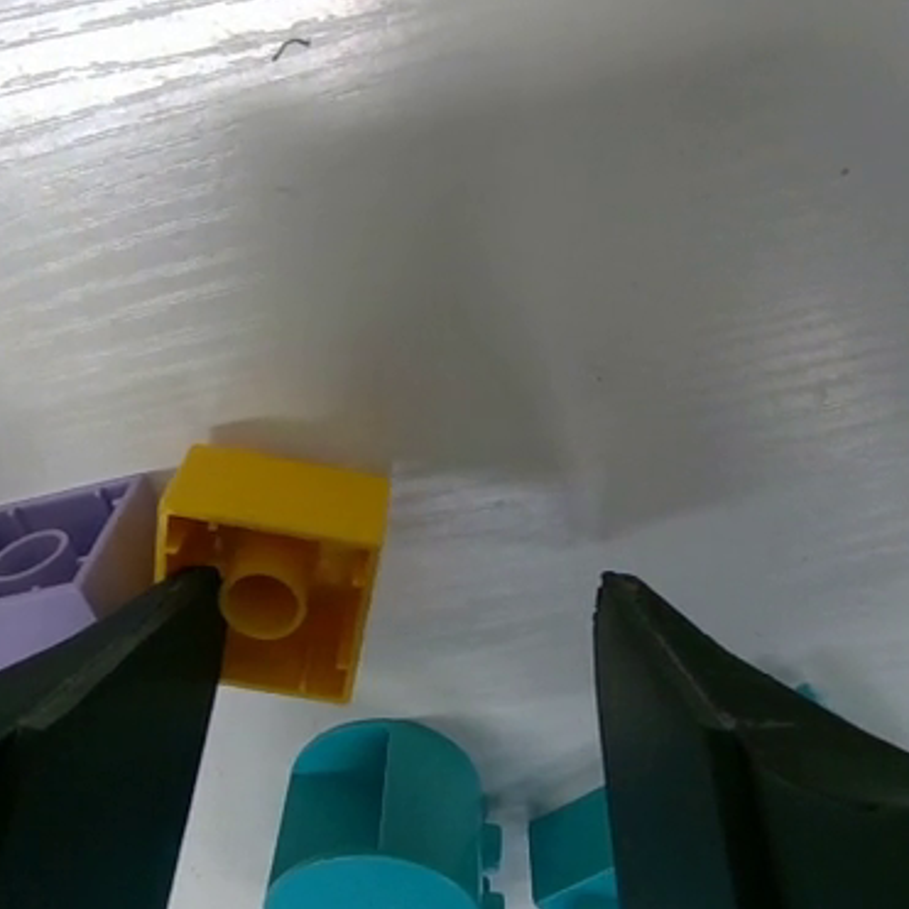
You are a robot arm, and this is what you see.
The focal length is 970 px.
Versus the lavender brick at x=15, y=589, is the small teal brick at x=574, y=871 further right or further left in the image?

Right

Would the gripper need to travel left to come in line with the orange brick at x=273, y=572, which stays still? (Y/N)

Y

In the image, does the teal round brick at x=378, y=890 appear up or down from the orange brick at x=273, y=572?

Down

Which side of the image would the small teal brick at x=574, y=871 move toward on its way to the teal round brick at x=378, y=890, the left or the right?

Left

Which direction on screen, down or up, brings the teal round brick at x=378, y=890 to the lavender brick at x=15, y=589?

Up

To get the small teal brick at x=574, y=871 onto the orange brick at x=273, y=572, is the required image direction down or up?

Up

